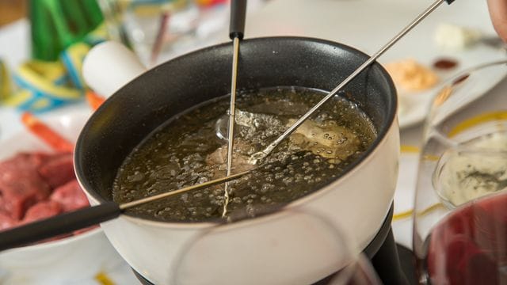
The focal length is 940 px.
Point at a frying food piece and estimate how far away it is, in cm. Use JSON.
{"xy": [325, 139], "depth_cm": 52.8}
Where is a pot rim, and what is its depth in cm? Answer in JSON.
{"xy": [278, 207], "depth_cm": 43.4}
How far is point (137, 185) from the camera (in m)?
0.53
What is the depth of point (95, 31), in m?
0.99
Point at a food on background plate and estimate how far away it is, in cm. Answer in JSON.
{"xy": [411, 75], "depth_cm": 78.8}
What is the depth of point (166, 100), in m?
0.57
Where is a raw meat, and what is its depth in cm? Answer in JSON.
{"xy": [42, 210], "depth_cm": 71.9}
